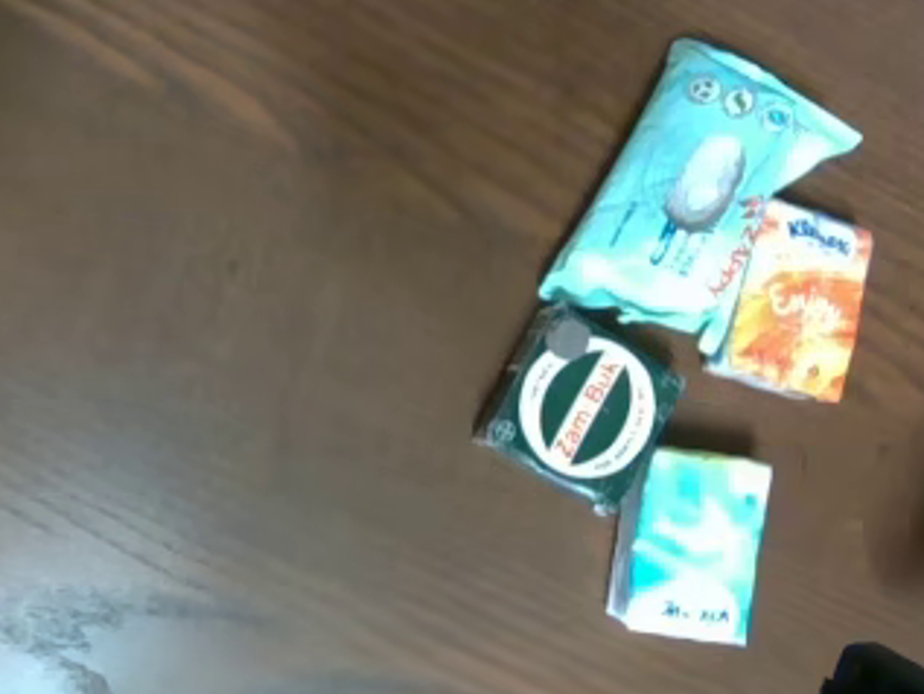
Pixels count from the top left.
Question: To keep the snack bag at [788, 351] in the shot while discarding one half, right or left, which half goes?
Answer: left

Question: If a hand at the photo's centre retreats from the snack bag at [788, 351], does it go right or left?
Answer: left

